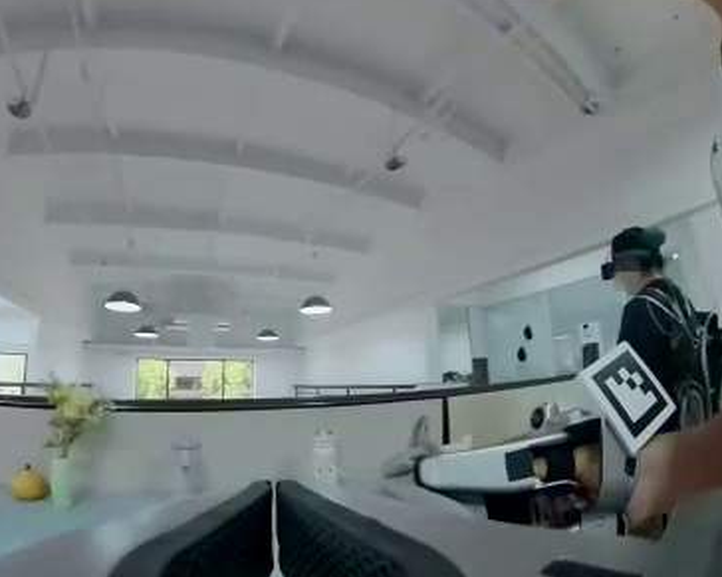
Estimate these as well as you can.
| the ribbed white ceiling at (229, 68) → the spot at pixel (250, 292) length | 4.53 metres |
| depth difference (the spot at pixel (62, 223) farther than the ribbed white ceiling at (229, 68)) | 0.71 metres |
| camera depth of the spot at pixel (526, 203) | 3.60 metres |
| the spot at pixel (250, 292) camera distance | 6.04 metres |
| depth to the spot at pixel (484, 117) | 3.19 metres |
| farther object (the spot at pixel (342, 96) | the spot at pixel (477, 246)) | The spot at pixel (477, 246) |
| Euclidean the spot at pixel (435, 355)–the spot at pixel (62, 223) | 5.93 metres |
| measured depth of the spot at pixel (435, 355) | 4.63 metres |
